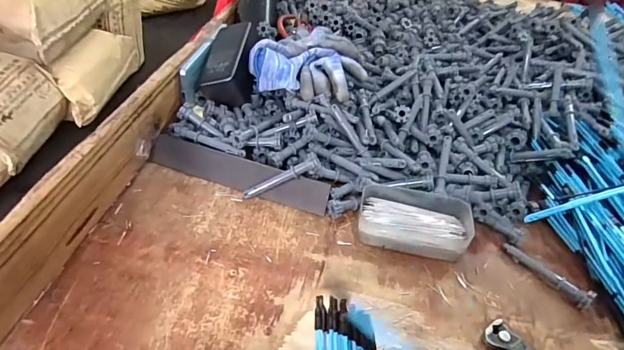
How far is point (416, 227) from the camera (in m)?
0.442
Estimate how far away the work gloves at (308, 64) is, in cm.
56.7
